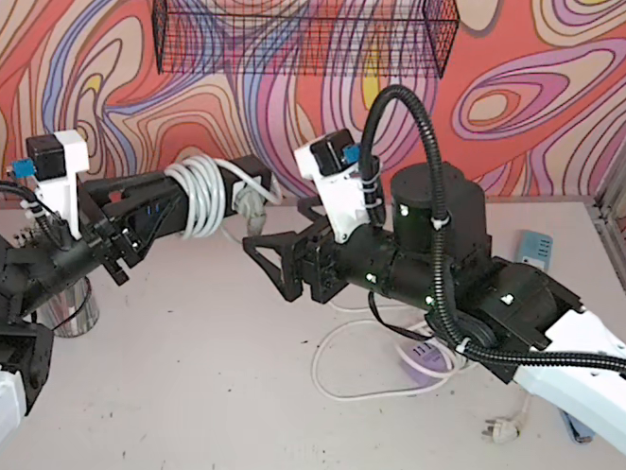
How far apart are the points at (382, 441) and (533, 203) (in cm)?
57.6
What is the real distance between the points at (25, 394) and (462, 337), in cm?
36.9
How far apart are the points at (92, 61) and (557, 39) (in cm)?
70.0
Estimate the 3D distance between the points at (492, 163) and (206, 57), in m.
0.53
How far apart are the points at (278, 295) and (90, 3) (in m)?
0.58
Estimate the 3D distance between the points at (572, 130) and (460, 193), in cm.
77.3
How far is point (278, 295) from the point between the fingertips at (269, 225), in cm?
8.7
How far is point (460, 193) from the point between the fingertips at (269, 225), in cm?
23.3
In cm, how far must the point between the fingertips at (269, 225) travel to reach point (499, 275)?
23.7
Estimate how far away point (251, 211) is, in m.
0.71
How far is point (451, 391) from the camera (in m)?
0.98
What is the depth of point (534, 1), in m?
0.99
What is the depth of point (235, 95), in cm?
110.8
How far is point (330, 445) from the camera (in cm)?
94.0
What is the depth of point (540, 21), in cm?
101.5
